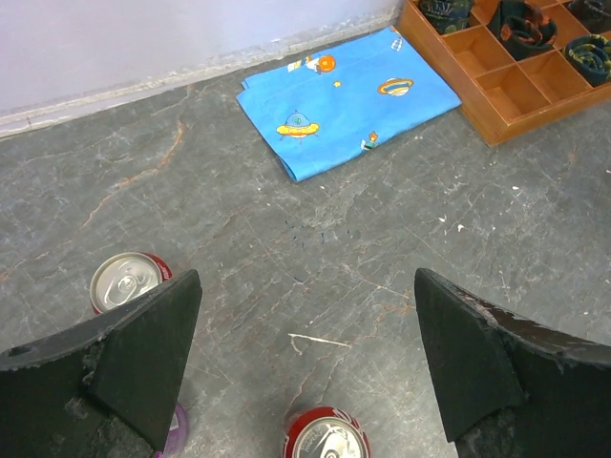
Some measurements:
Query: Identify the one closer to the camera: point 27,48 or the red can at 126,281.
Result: Going with the red can at 126,281.
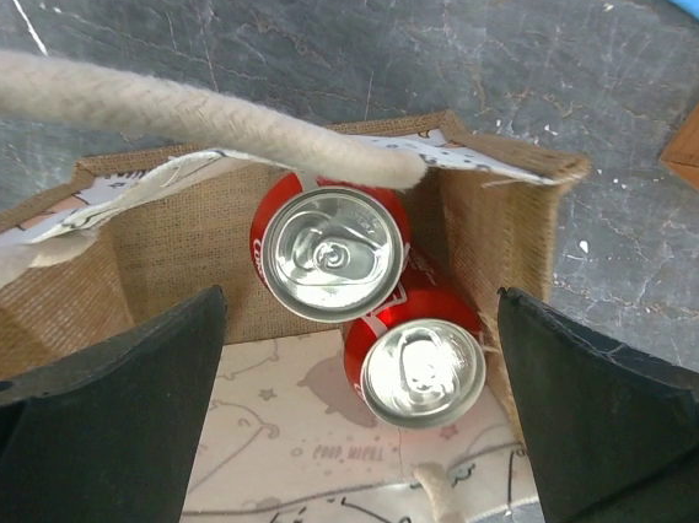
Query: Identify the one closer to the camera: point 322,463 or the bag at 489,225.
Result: Going with the bag at 489,225.
